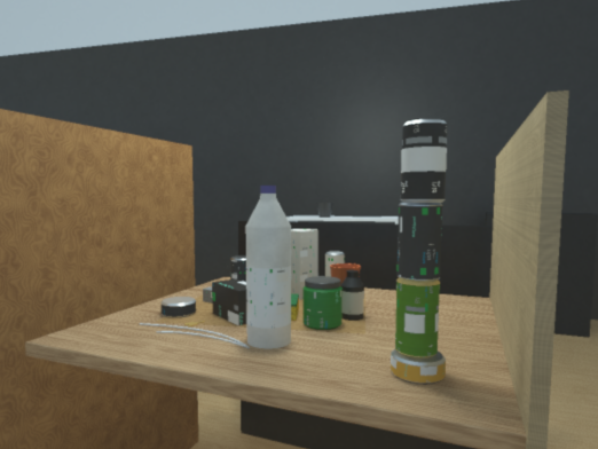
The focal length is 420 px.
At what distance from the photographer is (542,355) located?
0.488m

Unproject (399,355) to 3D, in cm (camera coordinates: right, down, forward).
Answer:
(16.0, 21.0, 67.2)

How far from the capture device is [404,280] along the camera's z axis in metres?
0.664

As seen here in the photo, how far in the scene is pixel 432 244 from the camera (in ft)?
2.119

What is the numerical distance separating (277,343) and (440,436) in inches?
13.59

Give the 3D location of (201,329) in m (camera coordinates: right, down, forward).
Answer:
(-0.213, 0.228, 0.901)

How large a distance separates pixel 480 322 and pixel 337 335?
35.3 centimetres

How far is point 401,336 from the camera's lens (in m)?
0.670

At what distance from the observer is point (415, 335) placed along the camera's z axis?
2.151 feet

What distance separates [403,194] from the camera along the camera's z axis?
0.659 metres

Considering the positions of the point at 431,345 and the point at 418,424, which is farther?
the point at 431,345

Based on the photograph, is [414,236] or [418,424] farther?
[414,236]

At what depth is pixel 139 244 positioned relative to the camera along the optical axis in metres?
1.315

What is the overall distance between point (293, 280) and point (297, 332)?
0.316 metres

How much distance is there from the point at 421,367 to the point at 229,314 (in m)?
0.478

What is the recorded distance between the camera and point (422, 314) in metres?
0.652

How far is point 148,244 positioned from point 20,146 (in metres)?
0.493

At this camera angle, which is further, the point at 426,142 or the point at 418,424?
the point at 426,142

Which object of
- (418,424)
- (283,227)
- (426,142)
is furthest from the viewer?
(283,227)

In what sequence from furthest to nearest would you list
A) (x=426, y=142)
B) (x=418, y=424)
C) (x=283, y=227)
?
(x=283, y=227) → (x=426, y=142) → (x=418, y=424)

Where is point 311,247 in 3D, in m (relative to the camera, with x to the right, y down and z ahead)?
(0.034, 0.068, 1.203)

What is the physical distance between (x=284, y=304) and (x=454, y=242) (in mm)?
776

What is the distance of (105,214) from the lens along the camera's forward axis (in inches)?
46.81
